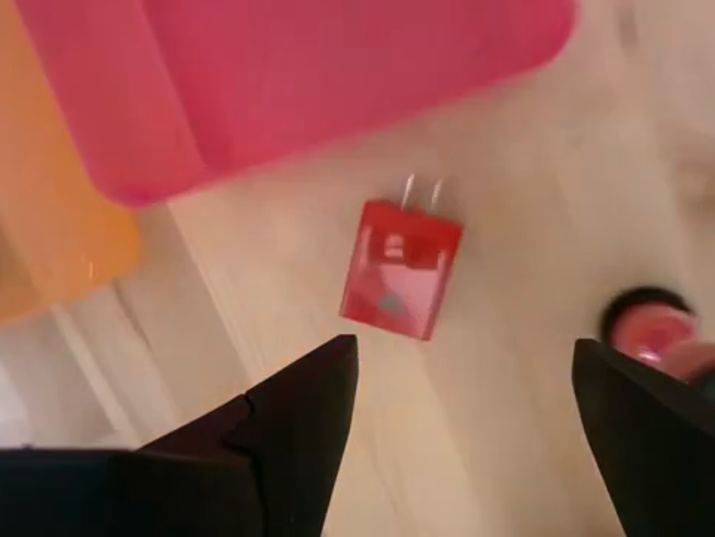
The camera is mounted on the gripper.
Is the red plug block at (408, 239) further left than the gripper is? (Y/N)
Y

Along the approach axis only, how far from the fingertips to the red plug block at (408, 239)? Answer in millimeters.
114 millimeters

